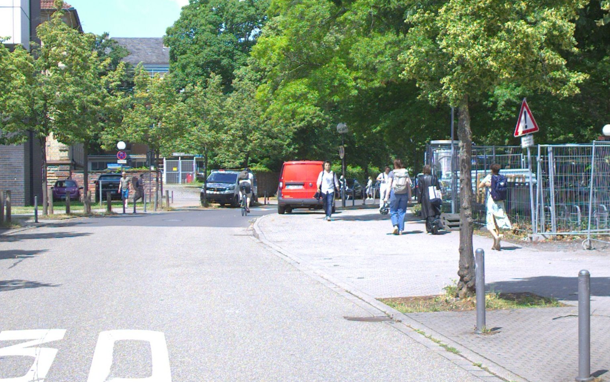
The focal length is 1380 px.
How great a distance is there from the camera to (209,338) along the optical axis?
502 inches

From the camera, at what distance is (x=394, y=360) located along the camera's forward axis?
11427 mm

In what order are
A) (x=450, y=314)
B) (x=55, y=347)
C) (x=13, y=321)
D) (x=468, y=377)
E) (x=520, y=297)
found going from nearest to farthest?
(x=468, y=377)
(x=55, y=347)
(x=13, y=321)
(x=450, y=314)
(x=520, y=297)

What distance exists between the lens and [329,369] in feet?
35.7

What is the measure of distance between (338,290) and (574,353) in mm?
7032

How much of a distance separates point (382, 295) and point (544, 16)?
4.35 metres

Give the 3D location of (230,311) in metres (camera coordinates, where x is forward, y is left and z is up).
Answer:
(15.37, 0.83, -1.33)

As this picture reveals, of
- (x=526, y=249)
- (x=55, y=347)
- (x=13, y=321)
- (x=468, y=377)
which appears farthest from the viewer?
(x=526, y=249)

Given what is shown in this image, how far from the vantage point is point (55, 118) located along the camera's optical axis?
154ft

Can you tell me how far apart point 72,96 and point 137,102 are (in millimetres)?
5581

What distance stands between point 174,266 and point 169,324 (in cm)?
840

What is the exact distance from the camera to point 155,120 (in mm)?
61846

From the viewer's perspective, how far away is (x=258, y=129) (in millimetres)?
78073

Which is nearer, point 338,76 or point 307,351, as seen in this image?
point 307,351

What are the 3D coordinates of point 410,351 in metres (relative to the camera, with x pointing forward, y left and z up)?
(12.15, -0.93, -1.40)

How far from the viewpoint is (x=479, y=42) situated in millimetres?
14093

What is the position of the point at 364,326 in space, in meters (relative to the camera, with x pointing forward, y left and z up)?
(14.06, -0.61, -1.38)

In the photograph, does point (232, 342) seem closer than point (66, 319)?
Yes

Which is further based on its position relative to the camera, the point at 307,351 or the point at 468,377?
the point at 307,351

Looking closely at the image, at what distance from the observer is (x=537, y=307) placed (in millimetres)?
15879

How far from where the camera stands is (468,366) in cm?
1122

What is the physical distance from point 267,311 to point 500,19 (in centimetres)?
411

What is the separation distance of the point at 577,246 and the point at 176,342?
1635cm
